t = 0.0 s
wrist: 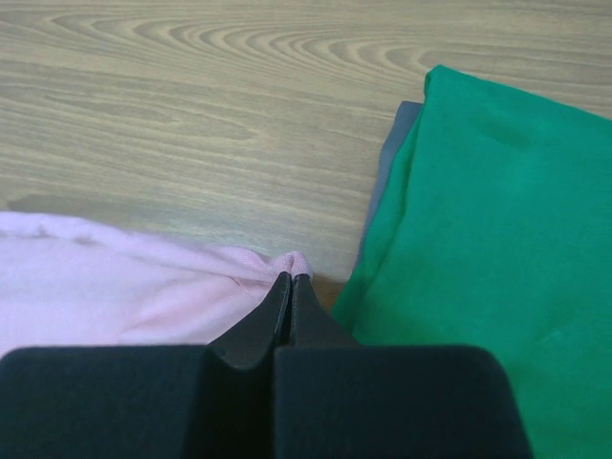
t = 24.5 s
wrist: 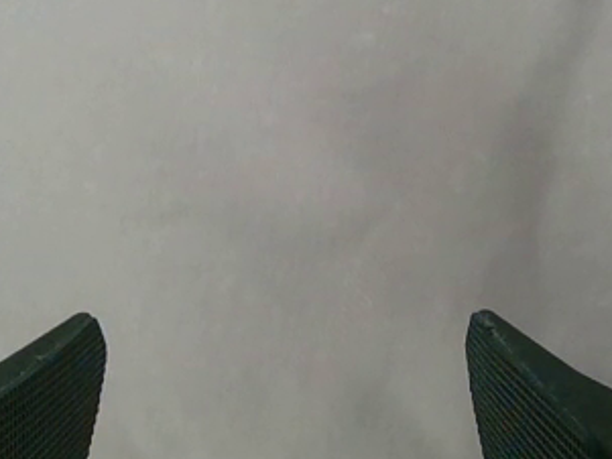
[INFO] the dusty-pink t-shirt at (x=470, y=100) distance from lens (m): 0.238
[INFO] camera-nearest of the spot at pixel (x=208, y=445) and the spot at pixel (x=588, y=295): spot at pixel (x=588, y=295)
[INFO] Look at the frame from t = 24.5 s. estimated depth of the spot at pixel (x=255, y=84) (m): 0.263
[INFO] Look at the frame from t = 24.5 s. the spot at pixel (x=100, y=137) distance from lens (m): 0.285
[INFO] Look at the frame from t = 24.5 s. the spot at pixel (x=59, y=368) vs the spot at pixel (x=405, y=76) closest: spot at pixel (x=59, y=368)
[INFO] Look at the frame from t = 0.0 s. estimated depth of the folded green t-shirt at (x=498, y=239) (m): 0.167
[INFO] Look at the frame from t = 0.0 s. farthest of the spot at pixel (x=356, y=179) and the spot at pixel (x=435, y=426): spot at pixel (x=356, y=179)
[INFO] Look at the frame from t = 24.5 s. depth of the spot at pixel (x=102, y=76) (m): 0.284
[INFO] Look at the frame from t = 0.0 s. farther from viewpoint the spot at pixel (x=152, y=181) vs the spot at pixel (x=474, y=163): spot at pixel (x=152, y=181)
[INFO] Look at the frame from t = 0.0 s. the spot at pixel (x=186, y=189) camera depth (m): 0.273
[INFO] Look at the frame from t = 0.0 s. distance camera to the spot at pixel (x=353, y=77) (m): 0.263
